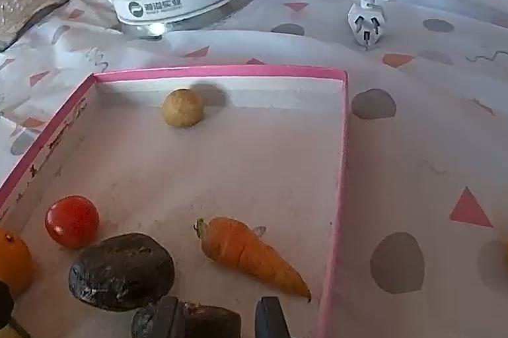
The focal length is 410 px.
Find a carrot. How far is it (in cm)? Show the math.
Location: (251, 256)
Edge pixels: (196, 229), (300, 274)
Span in pixels = √((300 - 196)² + (274 - 229)²) = 113 px
True span ≈ 5.2 cm
Depth = focal length · true span / span in pixels = 410 · 5.2 / 113 = 18.9 cm
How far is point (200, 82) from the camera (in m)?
0.27
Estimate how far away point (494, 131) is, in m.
0.21
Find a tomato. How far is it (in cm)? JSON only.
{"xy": [72, 222], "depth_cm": 20.2}
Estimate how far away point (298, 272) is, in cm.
18.1
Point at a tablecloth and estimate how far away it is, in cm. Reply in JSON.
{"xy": [492, 149], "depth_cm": 20.7}
